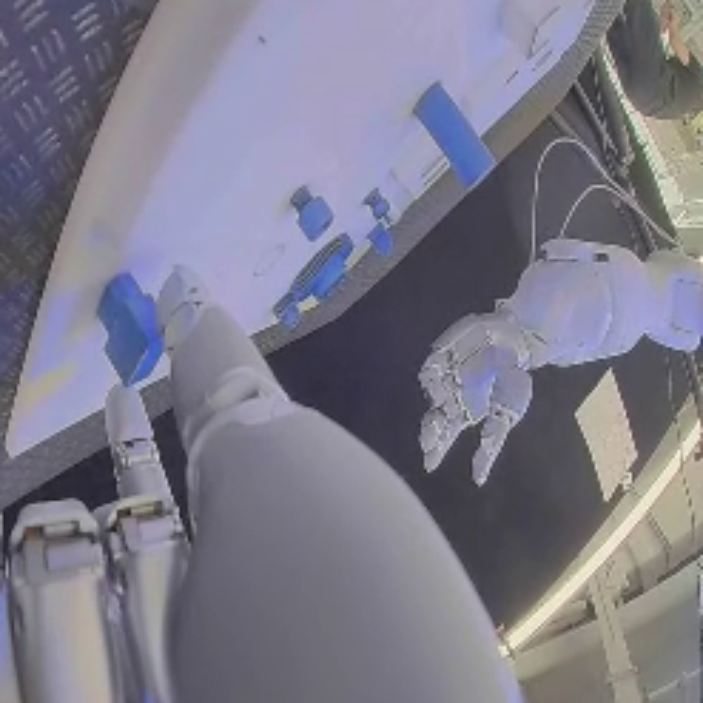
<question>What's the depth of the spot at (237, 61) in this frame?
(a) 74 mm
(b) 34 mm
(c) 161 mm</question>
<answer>a</answer>
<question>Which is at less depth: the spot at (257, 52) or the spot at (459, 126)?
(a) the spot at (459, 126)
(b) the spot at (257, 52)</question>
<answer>b</answer>
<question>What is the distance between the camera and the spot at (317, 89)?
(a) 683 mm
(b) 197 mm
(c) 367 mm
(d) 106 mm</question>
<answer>d</answer>
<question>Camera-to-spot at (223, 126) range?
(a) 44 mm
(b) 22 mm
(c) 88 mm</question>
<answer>c</answer>
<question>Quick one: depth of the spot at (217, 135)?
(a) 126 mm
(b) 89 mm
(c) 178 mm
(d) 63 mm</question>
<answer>b</answer>
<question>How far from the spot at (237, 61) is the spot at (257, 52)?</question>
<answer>5 mm.</answer>
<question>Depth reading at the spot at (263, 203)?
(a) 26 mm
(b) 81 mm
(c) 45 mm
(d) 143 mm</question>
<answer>d</answer>
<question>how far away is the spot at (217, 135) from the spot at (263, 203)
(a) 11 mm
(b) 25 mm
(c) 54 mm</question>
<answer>c</answer>
